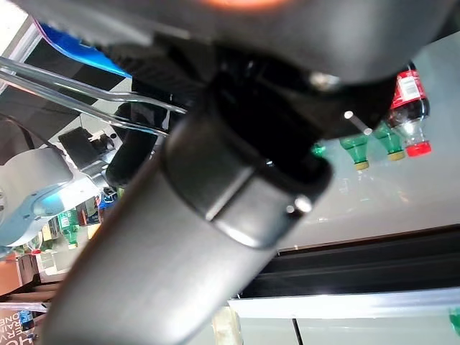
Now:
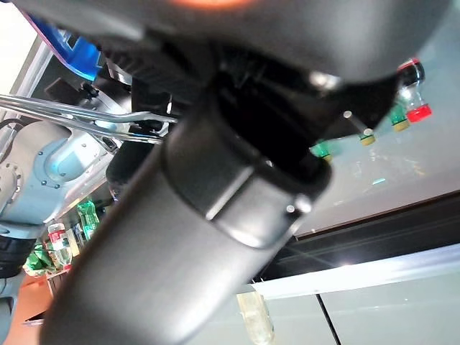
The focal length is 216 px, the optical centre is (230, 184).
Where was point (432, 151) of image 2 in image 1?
[422, 185]
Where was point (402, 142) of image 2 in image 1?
[394, 172]
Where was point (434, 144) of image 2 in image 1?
[425, 178]
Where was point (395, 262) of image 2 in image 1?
[375, 298]
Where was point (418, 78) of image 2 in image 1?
[423, 113]
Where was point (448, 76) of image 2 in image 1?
[448, 113]
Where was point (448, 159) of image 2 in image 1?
[437, 195]
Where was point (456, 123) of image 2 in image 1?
[449, 161]
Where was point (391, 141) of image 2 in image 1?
[383, 169]
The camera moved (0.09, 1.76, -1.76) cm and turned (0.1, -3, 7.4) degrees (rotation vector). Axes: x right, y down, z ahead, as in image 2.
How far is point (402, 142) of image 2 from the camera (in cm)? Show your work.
Match in image 1: (394, 172)
Lens distortion: small
Corrected for the turn = (394, 172) rotated by (-0.1, 3, -7.4) degrees = (409, 149)
Shift in x = 409 - 402 = 7 px, too small to triangulate
Depth by eye ≈ 47.2 cm
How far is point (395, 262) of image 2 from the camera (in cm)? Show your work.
Match in image 1: (375, 298)
Lens distortion: small
Corrected for the turn = (375, 298) rotated by (-0.1, 3, -7.4) degrees = (406, 282)
Shift in y = 282 - 262 = 20 px
Pixels from centre = 282 - 184 = 98 px
Depth = (focal length × move down - pixels from centre × move ahead) / shift = (216 × 1.76 - 98 × (-1.76)) / 20 = (380.16 - (-172.48)) / 20 = 552.64 / 20 = 27.6 cm
